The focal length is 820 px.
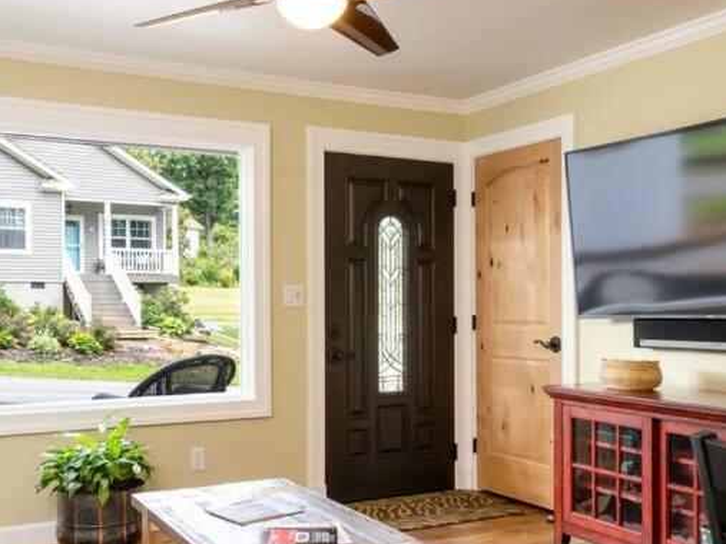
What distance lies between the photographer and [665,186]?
12.4 feet

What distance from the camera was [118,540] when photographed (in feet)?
11.9

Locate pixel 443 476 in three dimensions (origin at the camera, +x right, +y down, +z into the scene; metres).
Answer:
(0.50, 1.29, 5.12)

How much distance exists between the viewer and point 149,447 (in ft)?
13.8

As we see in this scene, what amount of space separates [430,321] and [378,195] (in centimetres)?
84

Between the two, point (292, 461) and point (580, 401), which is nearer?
point (580, 401)

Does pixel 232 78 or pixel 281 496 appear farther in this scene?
pixel 232 78

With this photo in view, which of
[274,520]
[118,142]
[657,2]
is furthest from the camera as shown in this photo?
[118,142]

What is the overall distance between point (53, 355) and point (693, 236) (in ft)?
13.7

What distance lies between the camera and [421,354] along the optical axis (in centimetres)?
509

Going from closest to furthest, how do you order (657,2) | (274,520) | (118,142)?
(274,520) → (657,2) → (118,142)

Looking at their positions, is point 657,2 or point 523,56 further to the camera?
point 523,56

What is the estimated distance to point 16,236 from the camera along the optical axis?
18.2ft

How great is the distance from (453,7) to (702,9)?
1.07 m

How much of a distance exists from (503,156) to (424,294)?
0.94m

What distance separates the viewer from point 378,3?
11.7 ft

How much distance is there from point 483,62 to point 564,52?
41 cm

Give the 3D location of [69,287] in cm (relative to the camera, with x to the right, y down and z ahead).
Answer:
(-208, 11, 575)

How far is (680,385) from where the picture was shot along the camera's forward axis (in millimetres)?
3834

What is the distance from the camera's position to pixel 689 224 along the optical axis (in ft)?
12.1

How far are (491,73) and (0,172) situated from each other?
10.8 ft

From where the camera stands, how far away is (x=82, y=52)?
162 inches

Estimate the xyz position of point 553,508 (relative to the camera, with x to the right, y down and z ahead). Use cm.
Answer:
(95, 119, 408)
